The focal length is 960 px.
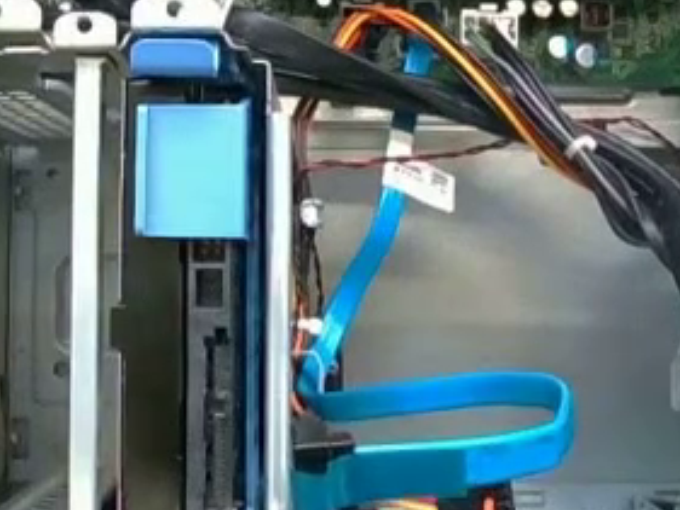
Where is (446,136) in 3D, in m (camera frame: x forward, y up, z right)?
(0.290, 0.036, 0.032)

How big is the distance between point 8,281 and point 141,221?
0.170 metres

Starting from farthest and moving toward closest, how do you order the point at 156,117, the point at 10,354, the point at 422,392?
the point at 10,354
the point at 422,392
the point at 156,117

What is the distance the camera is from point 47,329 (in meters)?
0.339

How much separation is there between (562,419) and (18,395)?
0.710ft

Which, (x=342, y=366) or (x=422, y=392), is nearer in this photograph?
(x=422, y=392)

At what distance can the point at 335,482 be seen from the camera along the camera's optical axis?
0.198m

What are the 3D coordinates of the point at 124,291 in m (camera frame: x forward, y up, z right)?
(0.190, -0.007, -0.043)

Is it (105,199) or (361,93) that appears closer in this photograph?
(105,199)

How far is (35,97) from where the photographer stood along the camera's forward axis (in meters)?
0.245

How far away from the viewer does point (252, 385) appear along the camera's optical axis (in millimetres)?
198

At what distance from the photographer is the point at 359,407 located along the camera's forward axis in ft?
0.763

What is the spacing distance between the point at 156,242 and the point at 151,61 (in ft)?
0.117

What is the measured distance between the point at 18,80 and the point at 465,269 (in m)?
0.182

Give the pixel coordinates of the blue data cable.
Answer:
[444, 467]

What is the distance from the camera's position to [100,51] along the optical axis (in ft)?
0.622

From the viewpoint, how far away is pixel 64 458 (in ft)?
1.112

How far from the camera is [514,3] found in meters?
0.318

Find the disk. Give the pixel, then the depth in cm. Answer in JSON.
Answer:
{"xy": [199, 407], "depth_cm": 19.1}
